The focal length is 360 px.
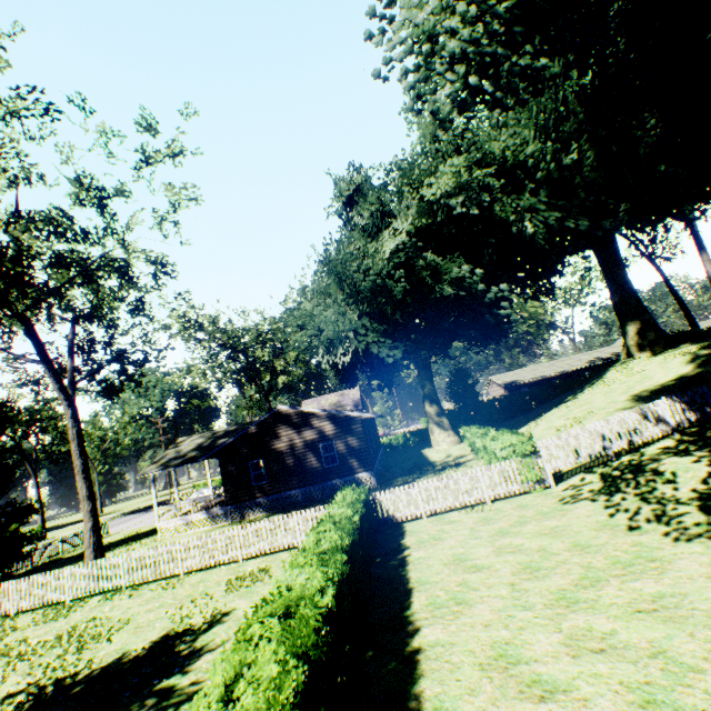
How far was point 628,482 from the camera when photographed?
1183 cm

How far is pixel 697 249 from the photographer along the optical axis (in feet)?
87.4

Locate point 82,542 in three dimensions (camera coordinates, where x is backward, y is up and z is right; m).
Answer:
(-30.59, -16.11, -23.47)

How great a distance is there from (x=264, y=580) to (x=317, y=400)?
5681 centimetres

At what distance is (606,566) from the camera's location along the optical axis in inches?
295

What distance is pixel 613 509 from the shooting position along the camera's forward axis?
10242 millimetres

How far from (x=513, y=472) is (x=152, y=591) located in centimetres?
1451

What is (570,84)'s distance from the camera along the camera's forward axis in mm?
19797

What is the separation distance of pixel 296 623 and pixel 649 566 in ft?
23.2

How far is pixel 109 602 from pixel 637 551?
56.4 feet

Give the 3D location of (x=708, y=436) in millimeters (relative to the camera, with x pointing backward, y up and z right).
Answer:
(-12594, -2853, 12495)

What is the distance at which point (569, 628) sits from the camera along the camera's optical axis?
5.93 meters

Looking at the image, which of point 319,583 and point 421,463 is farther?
point 421,463

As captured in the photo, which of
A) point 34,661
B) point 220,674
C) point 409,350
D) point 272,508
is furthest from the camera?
point 409,350

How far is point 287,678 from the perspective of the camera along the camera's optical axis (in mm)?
3689

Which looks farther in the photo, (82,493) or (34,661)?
(82,493)

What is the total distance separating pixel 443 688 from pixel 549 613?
8.04 ft

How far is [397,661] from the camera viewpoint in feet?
20.3

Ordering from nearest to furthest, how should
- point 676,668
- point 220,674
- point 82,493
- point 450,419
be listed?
point 220,674, point 676,668, point 82,493, point 450,419

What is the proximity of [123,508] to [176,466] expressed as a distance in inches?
2304

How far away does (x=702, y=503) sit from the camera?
9188 mm

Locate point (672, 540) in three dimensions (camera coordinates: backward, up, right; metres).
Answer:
(-7.81, -4.06, 6.97)

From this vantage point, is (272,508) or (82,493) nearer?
(82,493)
